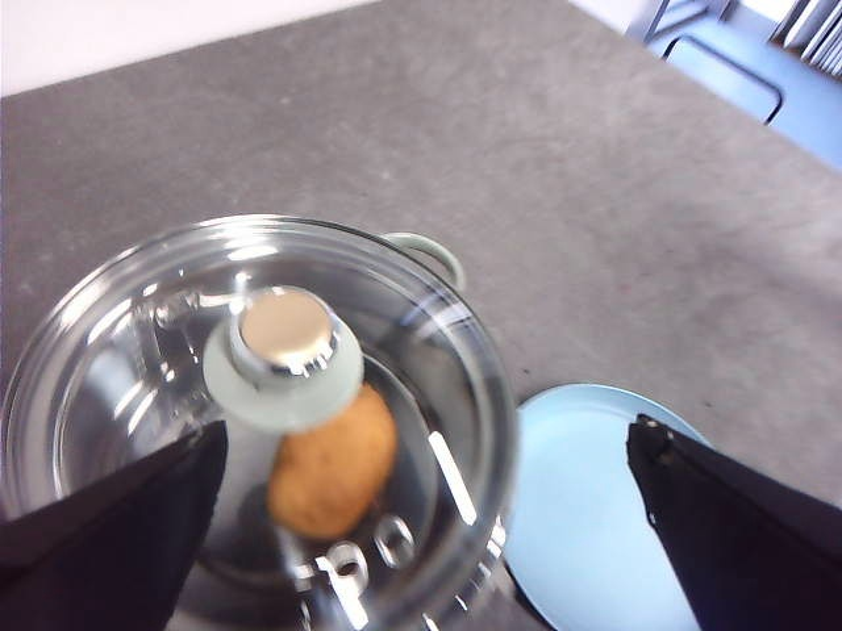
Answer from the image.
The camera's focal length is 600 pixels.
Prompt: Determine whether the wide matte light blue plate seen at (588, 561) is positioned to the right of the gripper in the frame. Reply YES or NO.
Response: YES

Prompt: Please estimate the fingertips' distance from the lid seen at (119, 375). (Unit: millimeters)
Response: 255 mm

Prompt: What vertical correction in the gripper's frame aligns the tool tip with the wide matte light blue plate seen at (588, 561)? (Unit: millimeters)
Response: 235 mm down

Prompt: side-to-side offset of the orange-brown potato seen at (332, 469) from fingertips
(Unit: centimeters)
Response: 5.2 cm left

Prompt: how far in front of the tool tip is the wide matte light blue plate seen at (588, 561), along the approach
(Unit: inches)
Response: 8.5 in

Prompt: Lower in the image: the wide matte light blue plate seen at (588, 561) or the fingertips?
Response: the wide matte light blue plate seen at (588, 561)

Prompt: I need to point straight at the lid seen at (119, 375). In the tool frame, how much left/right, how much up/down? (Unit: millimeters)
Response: 168 mm left, 72 mm down

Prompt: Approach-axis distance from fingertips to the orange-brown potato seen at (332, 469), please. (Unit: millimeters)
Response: 152 mm

